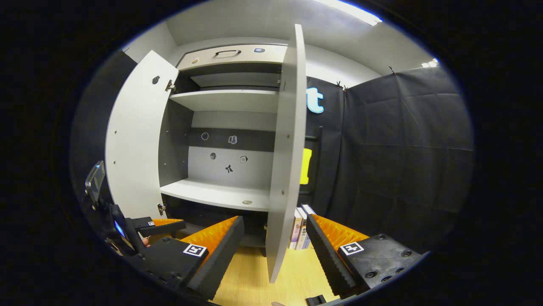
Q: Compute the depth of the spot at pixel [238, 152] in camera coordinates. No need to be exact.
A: The range from the camera to the spot at pixel [238, 152] is 25 inches.
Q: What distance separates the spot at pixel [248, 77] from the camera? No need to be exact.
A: The spot at pixel [248, 77] appears at a camera distance of 22 inches.
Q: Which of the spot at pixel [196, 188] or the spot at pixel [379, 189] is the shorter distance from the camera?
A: Looking at the spot at pixel [196, 188] and the spot at pixel [379, 189], what sits nearer the lens is the spot at pixel [196, 188].
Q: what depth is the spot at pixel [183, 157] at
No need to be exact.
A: The estimated depth of the spot at pixel [183, 157] from the camera is 23 inches.
